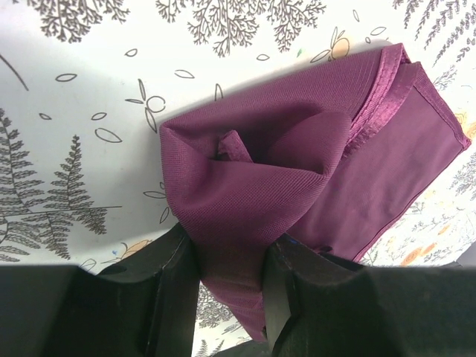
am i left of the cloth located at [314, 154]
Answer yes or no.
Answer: Yes.
